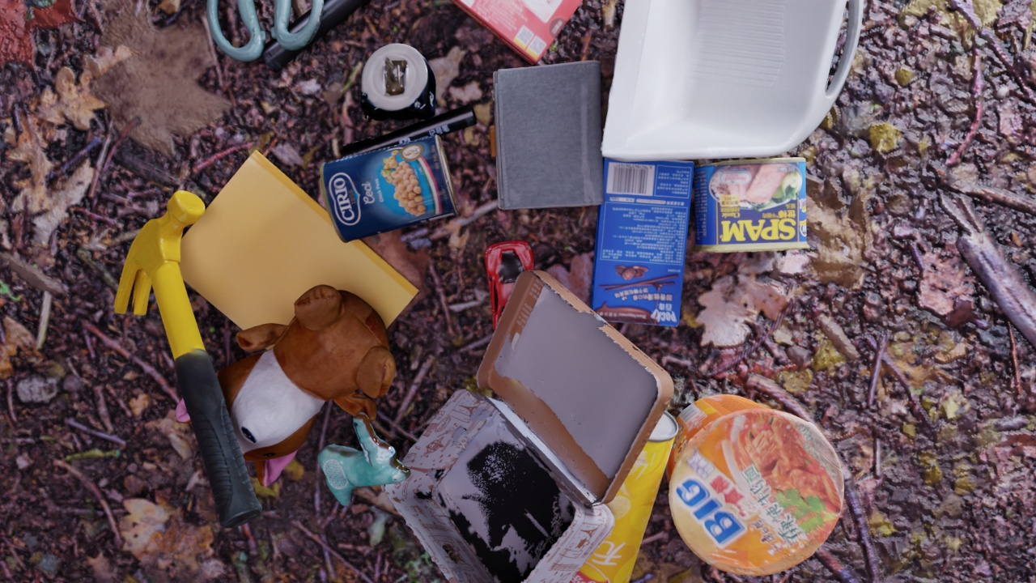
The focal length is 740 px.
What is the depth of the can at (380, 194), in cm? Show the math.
Endpoints: (326, 204), (450, 173)
Actual span ≈ 11.6 cm
Span in the image = √((450 - 326)² + (204 - 173)²) = 128 px
Distance from the camera = focal length · actual span / span in the image = 740 · 11.6 / 128 = 67.1 cm
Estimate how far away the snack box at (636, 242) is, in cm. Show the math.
Endpoints: (649, 161), (634, 322)
Actual span ≈ 15.4 cm
Span in the image = √((649 - 634)² + (322 - 161)²) = 162 px
Distance from the camera = focal length · actual span / span in the image = 740 · 15.4 / 162 = 70.3 cm
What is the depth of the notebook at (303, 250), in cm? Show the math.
Endpoints: (224, 185), (387, 326)
Actual span ≈ 20.9 cm
Span in the image = √((387 - 224)² + (326 - 185)²) = 216 px
Distance from the camera = focal length · actual span / span in the image = 740 · 20.9 / 216 = 71.6 cm
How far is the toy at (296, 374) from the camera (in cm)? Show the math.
Endpoints: (232, 424), (386, 326)
Actual span ≈ 16.5 cm
Span in the image = √((386 - 232)² + (424 - 326)²) = 183 px
Distance from the camera = focal length · actual span / span in the image = 740 · 16.5 / 183 = 66.7 cm
